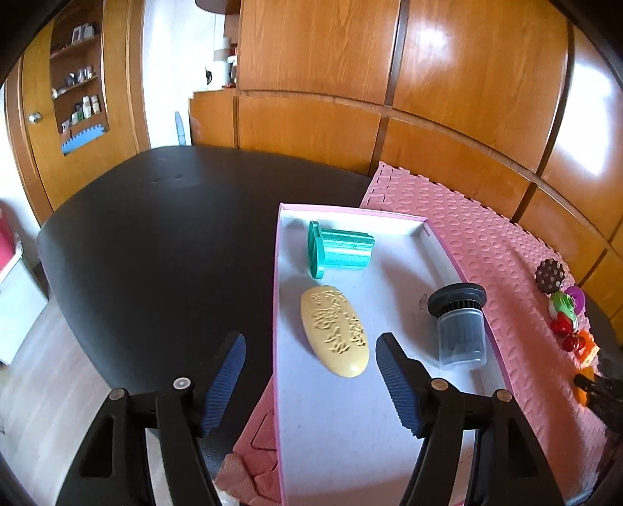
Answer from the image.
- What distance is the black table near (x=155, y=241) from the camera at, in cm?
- 29.6 cm
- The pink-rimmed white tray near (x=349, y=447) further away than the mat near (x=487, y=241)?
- nope
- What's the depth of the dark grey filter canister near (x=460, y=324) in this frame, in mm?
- 159 mm
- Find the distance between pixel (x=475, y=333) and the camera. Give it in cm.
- 15.3 cm
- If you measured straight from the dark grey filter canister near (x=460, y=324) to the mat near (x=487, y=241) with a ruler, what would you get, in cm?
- 27.5 cm
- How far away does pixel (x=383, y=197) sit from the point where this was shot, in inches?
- 14.4 in
